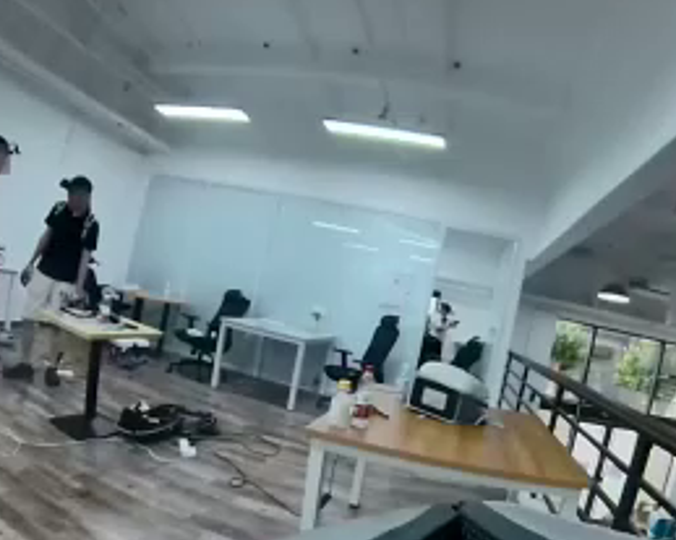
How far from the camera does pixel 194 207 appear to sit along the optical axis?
576.0 centimetres

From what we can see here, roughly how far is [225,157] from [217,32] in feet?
5.86

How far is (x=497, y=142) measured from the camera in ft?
15.05

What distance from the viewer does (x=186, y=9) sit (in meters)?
3.99

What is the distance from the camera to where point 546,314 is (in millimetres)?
6250

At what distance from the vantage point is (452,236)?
5.25 meters

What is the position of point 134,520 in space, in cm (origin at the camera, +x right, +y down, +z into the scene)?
(-104.5, 114.7, 170.1)

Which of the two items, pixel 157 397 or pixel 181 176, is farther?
pixel 181 176

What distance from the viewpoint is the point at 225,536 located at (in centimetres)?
172.4

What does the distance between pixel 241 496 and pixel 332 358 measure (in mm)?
2680

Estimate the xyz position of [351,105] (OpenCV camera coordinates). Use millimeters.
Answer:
(98, -2086, 4955)

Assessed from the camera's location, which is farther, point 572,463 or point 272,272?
point 272,272

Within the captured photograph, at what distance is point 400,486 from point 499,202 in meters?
3.49

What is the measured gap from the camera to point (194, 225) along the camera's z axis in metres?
5.69

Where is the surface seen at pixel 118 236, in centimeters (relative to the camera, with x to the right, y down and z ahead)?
(-317.8, -51.0, 575.4)

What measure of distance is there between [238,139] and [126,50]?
1.91m

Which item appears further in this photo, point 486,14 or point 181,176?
point 181,176

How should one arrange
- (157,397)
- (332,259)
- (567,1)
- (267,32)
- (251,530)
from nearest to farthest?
(251,530)
(567,1)
(157,397)
(267,32)
(332,259)

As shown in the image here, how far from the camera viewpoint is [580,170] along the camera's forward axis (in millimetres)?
2718

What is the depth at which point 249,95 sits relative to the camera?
5.37 meters

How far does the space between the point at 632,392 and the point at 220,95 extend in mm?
8329

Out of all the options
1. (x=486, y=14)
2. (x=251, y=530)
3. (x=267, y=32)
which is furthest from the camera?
(x=267, y=32)

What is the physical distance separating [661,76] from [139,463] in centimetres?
361.9
